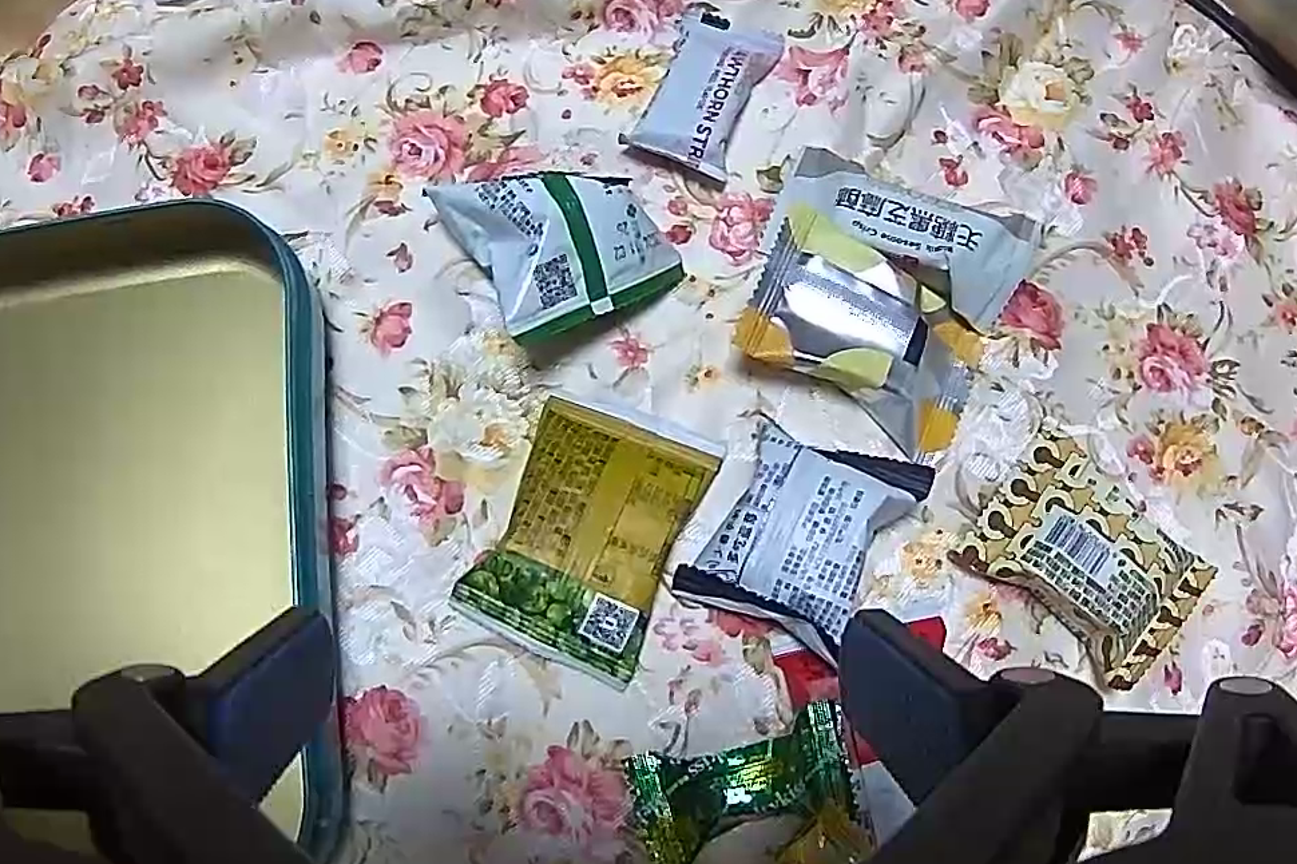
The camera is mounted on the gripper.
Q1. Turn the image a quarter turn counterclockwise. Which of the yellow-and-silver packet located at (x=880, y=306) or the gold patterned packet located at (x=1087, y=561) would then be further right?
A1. The gold patterned packet.

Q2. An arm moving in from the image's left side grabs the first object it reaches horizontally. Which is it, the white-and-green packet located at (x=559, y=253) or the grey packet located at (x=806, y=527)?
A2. The white-and-green packet.

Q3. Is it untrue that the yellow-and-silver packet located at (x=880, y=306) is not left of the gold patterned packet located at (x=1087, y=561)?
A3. Yes.

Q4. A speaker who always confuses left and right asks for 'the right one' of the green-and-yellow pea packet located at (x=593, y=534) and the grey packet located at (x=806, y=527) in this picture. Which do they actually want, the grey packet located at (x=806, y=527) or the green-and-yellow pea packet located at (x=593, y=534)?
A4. The green-and-yellow pea packet.

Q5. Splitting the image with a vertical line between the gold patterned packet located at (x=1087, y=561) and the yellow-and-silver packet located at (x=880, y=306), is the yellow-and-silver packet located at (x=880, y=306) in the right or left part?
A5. Left.

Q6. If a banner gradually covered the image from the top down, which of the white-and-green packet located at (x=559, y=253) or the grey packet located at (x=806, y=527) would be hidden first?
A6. The white-and-green packet.

